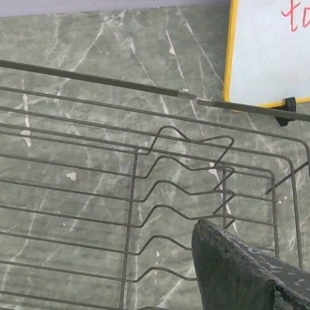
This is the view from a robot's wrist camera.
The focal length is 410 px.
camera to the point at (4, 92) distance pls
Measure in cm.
51.7 cm

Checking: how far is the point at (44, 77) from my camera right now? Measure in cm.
54.2 cm

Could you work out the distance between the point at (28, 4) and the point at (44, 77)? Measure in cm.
12.5 cm

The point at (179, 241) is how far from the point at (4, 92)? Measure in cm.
29.4 cm

